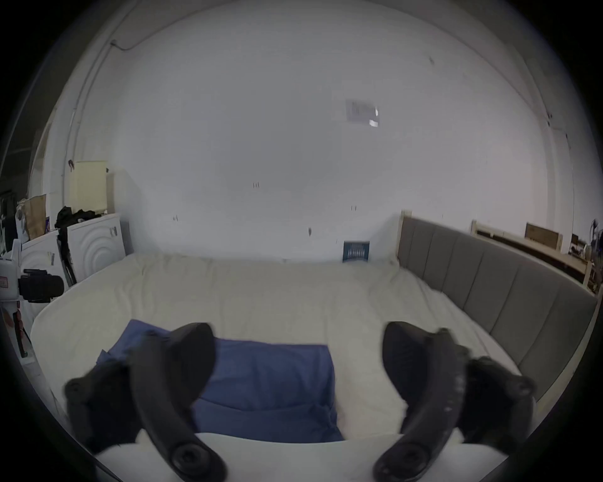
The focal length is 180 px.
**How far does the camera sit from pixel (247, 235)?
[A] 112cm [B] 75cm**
A

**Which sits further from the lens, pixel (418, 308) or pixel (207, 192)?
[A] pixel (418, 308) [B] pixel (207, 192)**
B

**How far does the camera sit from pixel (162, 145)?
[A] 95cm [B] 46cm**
A

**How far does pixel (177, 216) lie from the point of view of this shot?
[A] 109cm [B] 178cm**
A

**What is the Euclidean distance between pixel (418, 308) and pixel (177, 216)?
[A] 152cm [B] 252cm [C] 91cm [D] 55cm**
A

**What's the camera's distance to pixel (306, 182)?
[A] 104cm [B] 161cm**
A

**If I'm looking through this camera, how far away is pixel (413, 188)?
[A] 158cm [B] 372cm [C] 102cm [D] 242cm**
C

